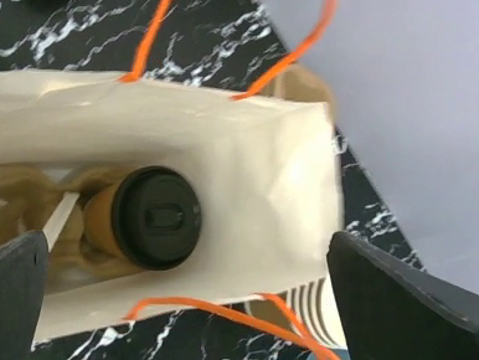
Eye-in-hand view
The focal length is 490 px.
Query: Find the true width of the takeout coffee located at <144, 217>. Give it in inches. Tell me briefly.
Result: Measured across, the takeout coffee located at <144, 217> comes to 4.2in.
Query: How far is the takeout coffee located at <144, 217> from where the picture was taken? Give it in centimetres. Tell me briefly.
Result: The depth of the takeout coffee located at <144, 217> is 39.4cm.
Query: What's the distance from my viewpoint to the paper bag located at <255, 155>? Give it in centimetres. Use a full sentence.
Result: The camera is separated from the paper bag located at <255, 155> by 36.5cm.
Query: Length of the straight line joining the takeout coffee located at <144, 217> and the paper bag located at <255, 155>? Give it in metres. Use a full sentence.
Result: The estimated distance from the paper bag located at <255, 155> to the takeout coffee located at <144, 217> is 0.103m.
